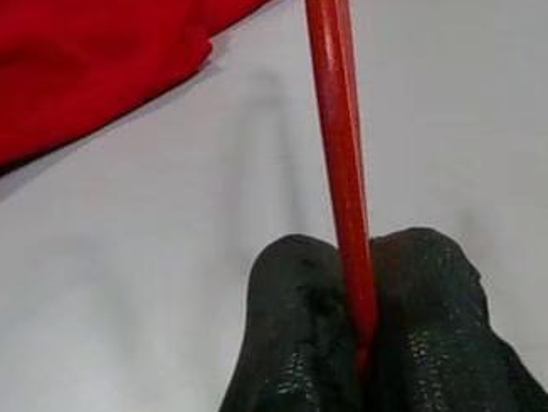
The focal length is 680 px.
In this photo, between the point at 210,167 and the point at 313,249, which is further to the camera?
the point at 210,167

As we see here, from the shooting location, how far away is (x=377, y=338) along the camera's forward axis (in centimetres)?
7.0

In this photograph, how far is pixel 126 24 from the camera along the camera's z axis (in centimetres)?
36.9

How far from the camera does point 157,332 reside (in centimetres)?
22.8

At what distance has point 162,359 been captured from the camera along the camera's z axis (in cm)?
21.9

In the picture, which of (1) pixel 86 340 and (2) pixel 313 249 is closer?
(2) pixel 313 249

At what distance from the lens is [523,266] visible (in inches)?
9.54

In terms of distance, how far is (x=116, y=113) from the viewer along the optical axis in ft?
1.150

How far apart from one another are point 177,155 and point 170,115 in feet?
0.111

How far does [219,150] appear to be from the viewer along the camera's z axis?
30.7 cm

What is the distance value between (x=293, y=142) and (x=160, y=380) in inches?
5.51

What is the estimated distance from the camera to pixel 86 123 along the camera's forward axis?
34.2 centimetres

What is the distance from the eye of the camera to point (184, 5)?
0.398 meters

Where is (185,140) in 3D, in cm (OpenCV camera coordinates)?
(-4.0, -3.0, 31.3)

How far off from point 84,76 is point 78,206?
97 millimetres

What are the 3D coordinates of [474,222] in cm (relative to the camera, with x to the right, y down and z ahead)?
(8.0, 0.7, 26.4)

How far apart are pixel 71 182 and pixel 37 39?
8.6 cm

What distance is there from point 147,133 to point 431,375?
26.9 cm

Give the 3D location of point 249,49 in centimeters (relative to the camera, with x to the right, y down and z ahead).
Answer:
(-1.3, -8.9, 39.0)

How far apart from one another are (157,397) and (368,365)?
0.506 feet
